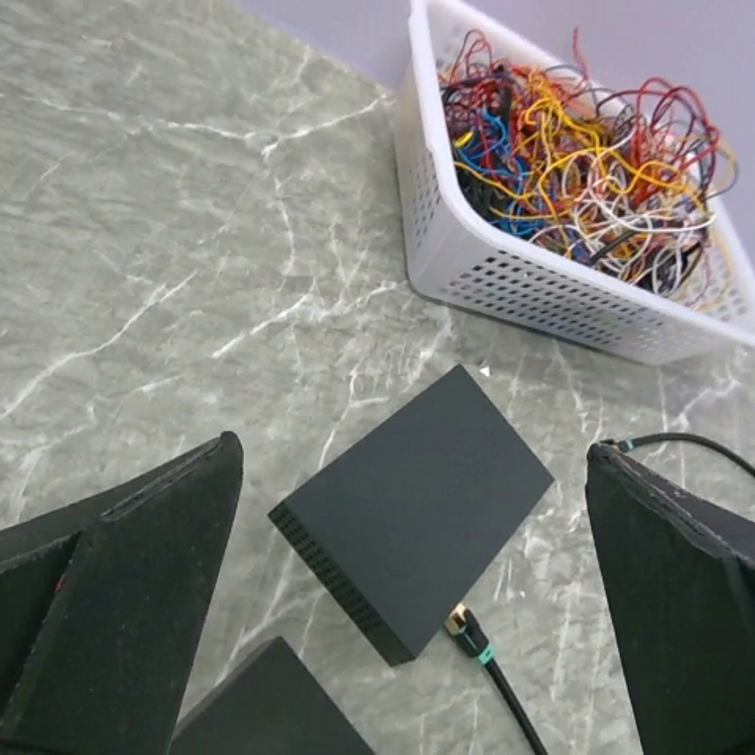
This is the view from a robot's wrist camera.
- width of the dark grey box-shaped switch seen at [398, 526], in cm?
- Around 9.7 centimeters
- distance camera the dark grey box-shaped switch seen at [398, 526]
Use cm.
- Around 32.2 centimeters
